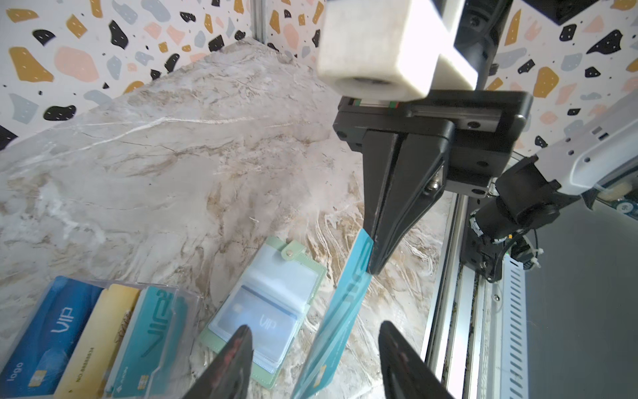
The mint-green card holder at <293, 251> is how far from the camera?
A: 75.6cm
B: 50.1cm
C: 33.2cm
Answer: C
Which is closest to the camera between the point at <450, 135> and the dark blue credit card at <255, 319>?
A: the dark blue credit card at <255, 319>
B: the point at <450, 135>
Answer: B
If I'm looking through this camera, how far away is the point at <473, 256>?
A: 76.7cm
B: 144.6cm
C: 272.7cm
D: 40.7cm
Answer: D
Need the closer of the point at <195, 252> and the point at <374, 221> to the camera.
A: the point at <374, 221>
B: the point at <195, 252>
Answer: A
